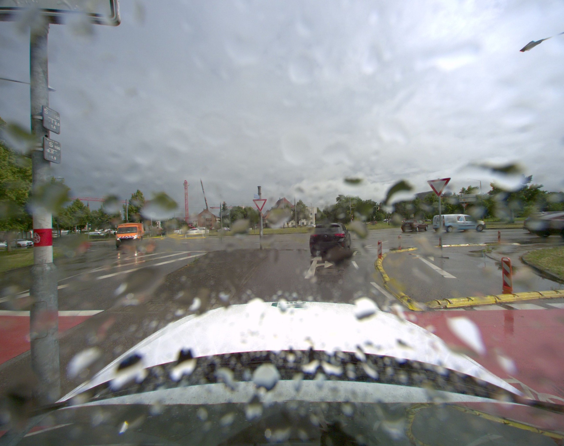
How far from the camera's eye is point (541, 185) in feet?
126

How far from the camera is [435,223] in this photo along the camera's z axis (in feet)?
73.5

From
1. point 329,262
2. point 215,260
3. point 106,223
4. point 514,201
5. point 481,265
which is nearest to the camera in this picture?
point 481,265

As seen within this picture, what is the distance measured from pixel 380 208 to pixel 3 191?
74776 mm

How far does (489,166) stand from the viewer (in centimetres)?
783

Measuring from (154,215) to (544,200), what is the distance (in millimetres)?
96138

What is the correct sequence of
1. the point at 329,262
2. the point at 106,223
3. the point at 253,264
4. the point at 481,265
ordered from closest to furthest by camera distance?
the point at 481,265, the point at 253,264, the point at 329,262, the point at 106,223

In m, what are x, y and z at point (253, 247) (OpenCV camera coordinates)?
(-1.86, 1.45, 12.06)

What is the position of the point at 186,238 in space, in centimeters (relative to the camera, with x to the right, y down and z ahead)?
(-1471, 246, 3119)

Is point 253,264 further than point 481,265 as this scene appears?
Yes

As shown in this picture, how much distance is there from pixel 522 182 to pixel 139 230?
65.6 metres

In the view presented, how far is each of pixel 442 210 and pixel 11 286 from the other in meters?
73.3

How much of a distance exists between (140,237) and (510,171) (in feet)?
214

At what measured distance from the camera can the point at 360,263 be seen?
7723 mm

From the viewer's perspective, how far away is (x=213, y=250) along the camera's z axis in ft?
40.6

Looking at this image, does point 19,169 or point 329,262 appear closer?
point 329,262

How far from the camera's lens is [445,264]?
7.27 m

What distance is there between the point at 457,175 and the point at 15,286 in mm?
11559

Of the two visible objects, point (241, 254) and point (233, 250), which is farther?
point (233, 250)

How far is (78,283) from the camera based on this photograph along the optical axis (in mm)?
6727

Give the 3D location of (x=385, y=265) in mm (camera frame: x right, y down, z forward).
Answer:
(3644, 1571, 7759)

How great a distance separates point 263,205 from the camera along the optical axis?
12.3 m

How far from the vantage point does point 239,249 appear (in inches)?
511
